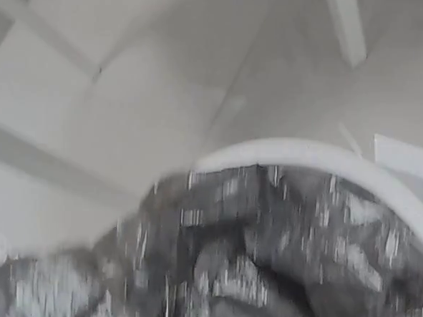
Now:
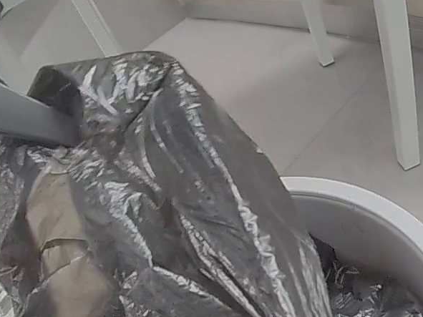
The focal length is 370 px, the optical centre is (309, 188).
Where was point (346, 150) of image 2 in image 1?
[288, 52]
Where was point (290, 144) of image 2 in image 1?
[228, 57]
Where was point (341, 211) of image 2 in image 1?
[311, 168]
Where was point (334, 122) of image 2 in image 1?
[269, 22]
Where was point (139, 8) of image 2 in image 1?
out of view
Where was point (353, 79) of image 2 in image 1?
out of view
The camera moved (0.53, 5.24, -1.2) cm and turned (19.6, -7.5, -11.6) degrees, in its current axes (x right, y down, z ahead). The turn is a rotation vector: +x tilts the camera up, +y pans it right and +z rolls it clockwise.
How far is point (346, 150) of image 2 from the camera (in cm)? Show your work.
Same point in image 1: (288, 52)
Lens distortion: too large to triangulate
Depth: about 59.0 cm
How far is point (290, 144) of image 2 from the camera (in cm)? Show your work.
Same point in image 1: (228, 57)
Lens distortion: too large to triangulate
Depth: about 62.8 cm
